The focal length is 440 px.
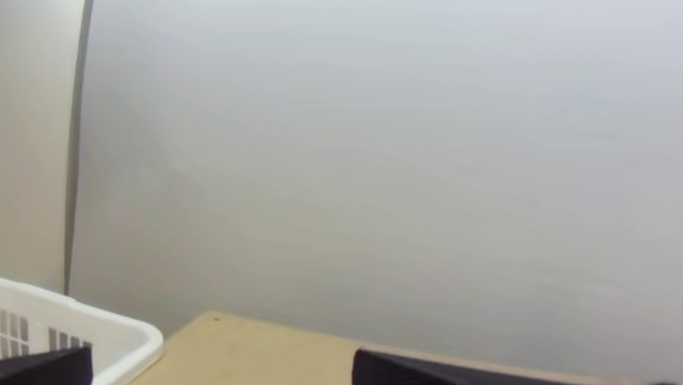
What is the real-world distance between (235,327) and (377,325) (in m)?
0.26

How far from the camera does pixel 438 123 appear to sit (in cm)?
65.9

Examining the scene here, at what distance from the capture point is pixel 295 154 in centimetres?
68.6

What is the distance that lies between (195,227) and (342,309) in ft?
0.92

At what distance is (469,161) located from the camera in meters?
0.66

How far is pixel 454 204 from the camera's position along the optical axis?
66.1cm

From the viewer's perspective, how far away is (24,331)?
0.45m

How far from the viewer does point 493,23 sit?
64.0 centimetres

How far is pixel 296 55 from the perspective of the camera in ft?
2.23

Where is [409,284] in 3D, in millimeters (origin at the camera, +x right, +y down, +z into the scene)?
(108, 137, 671)

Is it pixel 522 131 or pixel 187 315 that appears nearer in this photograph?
pixel 522 131

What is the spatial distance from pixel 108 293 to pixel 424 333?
580 millimetres

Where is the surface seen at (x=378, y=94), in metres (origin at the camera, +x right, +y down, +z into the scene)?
(0.061, -0.149, 0.668)

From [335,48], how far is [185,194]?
0.35m

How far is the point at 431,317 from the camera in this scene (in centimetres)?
66.8

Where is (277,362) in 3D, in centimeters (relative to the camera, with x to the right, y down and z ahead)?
(-6.2, 17.7, 43.6)

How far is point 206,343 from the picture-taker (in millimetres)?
448

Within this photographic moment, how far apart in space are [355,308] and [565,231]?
365mm

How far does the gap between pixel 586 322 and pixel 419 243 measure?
32.7 cm
